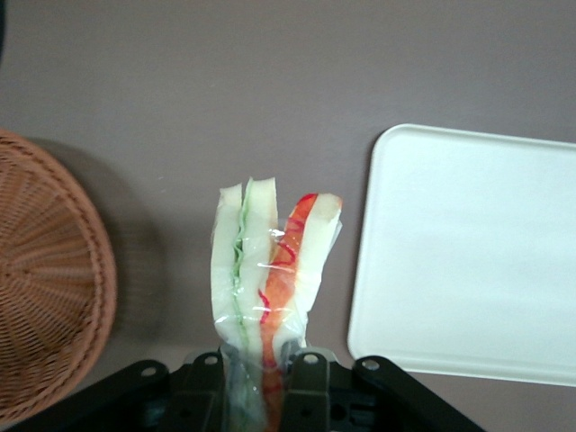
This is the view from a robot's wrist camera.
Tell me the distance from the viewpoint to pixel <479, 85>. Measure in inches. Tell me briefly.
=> Approximately 14.3 inches.
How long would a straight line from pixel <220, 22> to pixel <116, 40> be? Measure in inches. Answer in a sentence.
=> I'd say 4.2 inches.
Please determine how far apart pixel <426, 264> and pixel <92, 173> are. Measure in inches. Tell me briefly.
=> Approximately 14.6 inches.
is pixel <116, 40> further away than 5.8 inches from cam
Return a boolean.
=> true
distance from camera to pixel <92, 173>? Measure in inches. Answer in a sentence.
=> Pixel <92, 173> sits about 14.4 inches away.
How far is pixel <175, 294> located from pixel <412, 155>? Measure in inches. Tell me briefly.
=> Approximately 11.6 inches.
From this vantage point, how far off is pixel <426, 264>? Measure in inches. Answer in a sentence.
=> It's roughly 14.9 inches from the lens.
